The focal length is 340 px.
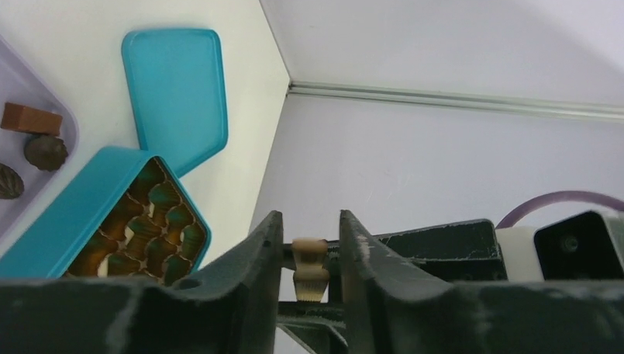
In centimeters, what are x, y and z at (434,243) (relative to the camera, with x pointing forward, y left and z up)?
(16.9, -6.2, -3.4)

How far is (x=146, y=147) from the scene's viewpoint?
1.277 feet

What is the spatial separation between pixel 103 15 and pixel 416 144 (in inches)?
27.01

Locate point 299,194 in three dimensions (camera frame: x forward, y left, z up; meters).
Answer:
(0.836, 0.031, -0.043)

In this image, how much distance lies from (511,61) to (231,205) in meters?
0.638

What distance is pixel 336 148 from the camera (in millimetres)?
862

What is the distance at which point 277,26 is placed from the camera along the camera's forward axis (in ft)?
2.410

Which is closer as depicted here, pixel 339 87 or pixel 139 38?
pixel 139 38

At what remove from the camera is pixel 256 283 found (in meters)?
0.090

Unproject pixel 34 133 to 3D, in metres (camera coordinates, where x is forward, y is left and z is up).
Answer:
(0.272, 0.226, 0.035)

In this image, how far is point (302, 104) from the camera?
927 mm

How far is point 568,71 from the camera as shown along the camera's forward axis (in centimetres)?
67.3

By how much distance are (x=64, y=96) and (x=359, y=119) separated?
68.1cm

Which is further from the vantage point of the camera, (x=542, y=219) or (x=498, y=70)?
(x=498, y=70)

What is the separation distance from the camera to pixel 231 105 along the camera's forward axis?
58.6cm

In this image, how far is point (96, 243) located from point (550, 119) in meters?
0.923

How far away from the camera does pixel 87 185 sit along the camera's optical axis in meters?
0.310

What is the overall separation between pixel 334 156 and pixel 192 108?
44.4 cm

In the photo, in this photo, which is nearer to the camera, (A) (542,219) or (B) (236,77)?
(B) (236,77)

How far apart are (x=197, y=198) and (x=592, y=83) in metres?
0.815

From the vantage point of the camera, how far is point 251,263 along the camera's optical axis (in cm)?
8.9

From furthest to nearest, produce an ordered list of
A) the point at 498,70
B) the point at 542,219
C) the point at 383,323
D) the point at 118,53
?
the point at 498,70, the point at 542,219, the point at 118,53, the point at 383,323

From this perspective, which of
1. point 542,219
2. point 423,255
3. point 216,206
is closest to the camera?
point 423,255
